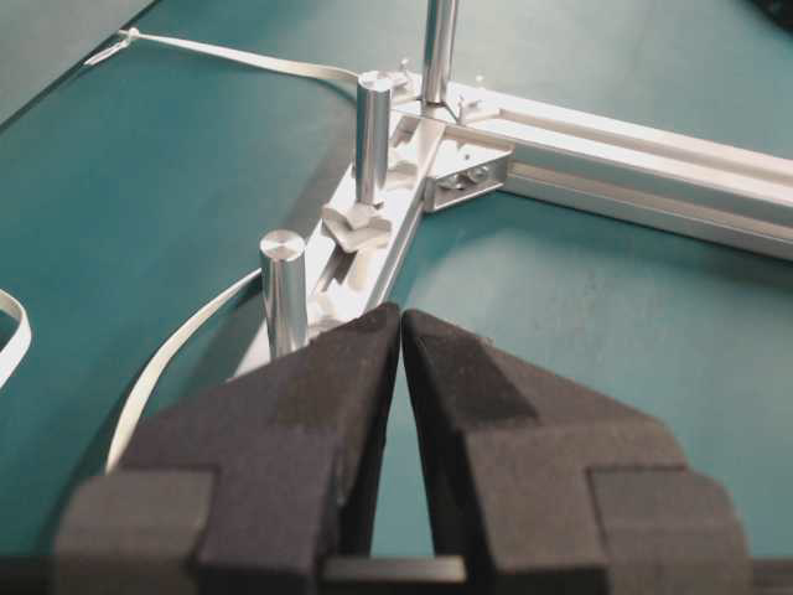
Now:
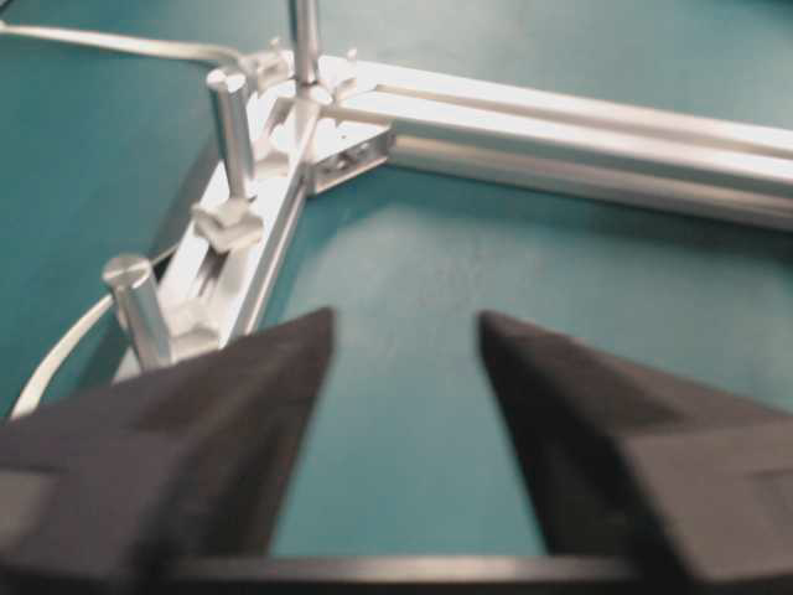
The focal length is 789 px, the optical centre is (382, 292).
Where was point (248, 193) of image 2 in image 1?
[376, 200]
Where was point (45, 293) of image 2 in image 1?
[165, 281]
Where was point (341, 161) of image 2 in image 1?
[459, 182]
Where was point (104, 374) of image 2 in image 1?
[225, 365]
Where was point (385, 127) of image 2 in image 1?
[506, 151]
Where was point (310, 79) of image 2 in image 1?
[437, 100]
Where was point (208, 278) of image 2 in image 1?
[332, 277]
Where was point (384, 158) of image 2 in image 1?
[501, 183]
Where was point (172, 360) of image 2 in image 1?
[303, 346]
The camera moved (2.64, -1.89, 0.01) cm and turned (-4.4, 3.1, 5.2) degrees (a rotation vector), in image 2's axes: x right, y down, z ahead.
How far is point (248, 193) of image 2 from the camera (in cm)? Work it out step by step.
Match in image 1: (376, 200)
Lens distortion: small
With the camera's turn undone = (376, 200) rotated by (4.4, -3.1, -5.2) degrees = (322, 141)
Parallax in x = 322 - 248 = 74 px
Pixels from centre = 322 - 382 = -60 px
Depth = (focal length * move right - pixels from centre * move ahead) / parallax = (789 * 2.64 - (-60) * 0.01) / 74 = (2082.96 - (-0.6)) / 74 = 2083.56 / 74 = 28.2 cm
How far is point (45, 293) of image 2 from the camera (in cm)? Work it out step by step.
Match in image 1: (165, 281)
Lens distortion: small
With the camera's turn undone = (165, 281) rotated by (4.4, -3.1, -5.2) degrees = (115, 242)
Parallax in x = 115 - 45 = 70 px
Pixels from centre = 115 - 382 = -267 px
Depth = (focal length * move right - pixels from centre * move ahead) / parallax = (789 * 2.64 - (-267) * 0.01) / 70 = (2082.96 - (-2.67)) / 70 = 2085.63 / 70 = 29.8 cm
